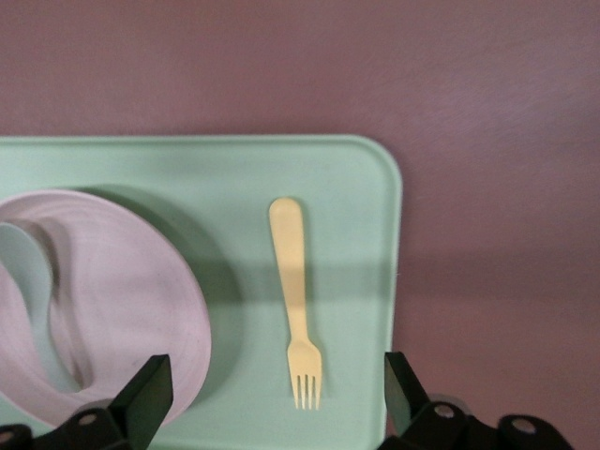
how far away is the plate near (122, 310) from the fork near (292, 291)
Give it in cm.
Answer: 13.6
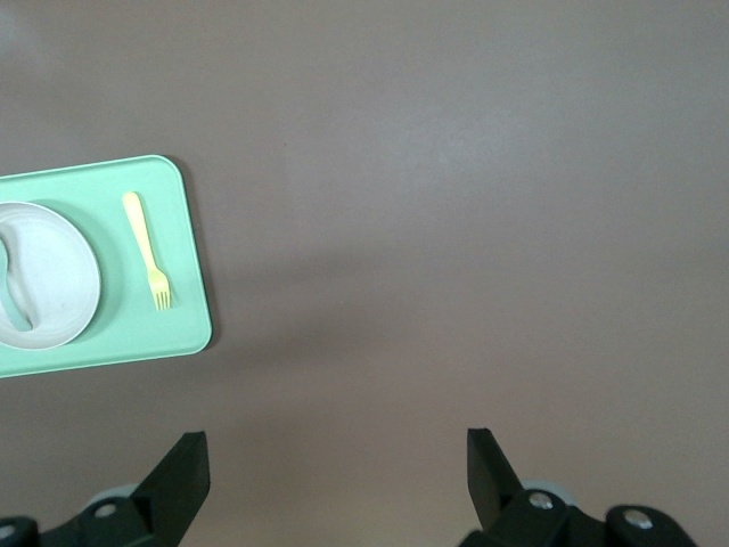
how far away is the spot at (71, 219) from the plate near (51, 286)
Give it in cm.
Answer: 9.6
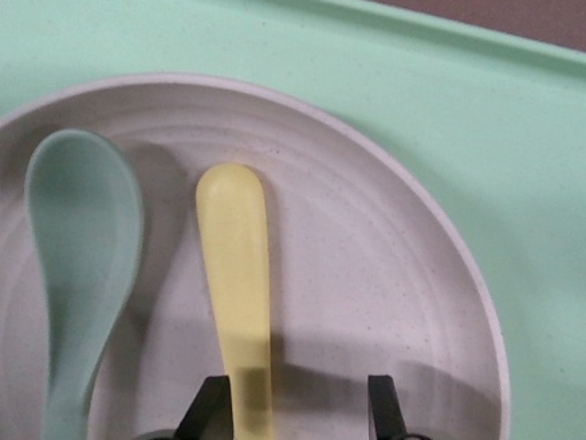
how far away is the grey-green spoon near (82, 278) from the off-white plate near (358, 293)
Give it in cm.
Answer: 8.9
